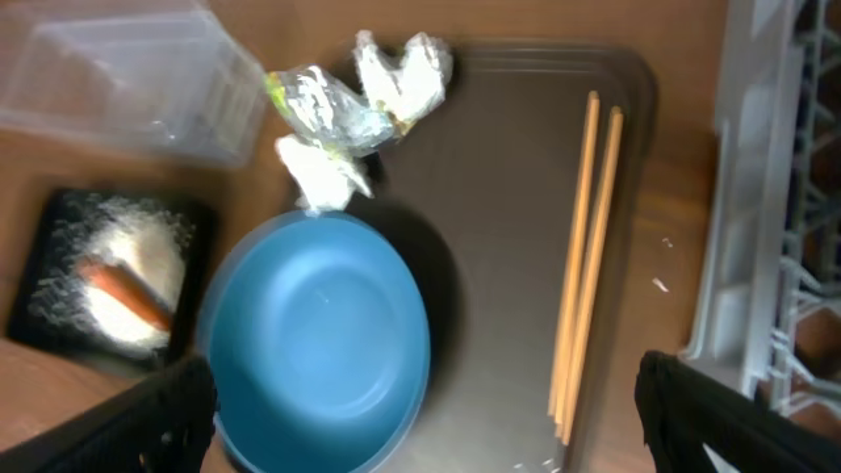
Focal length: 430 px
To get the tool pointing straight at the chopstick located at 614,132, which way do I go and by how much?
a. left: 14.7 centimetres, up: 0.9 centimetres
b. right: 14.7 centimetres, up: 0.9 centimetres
b
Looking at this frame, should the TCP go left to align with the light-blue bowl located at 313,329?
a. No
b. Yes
b
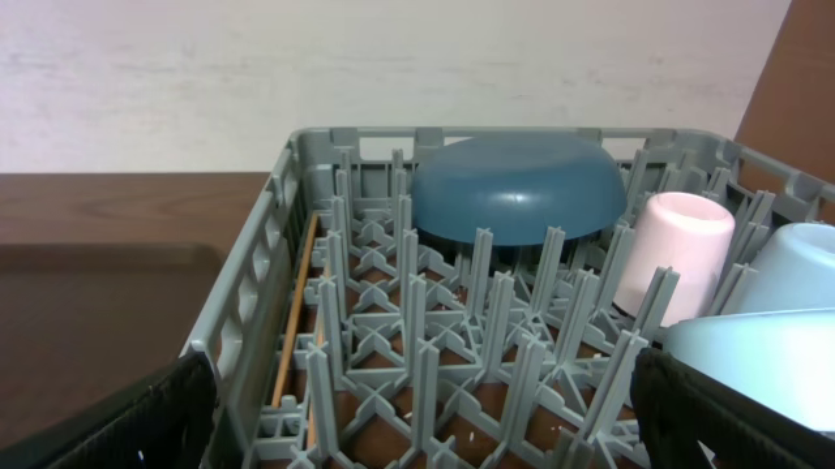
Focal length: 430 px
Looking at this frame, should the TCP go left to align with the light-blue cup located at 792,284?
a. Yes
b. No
b
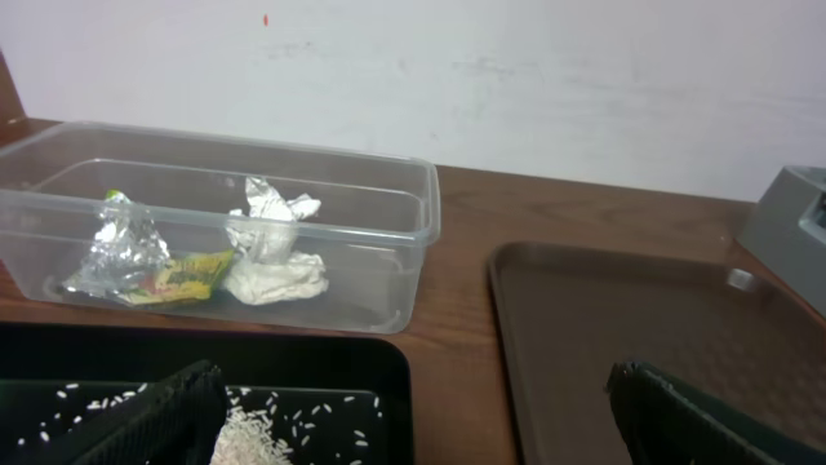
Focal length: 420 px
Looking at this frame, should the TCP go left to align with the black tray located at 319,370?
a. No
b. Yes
b
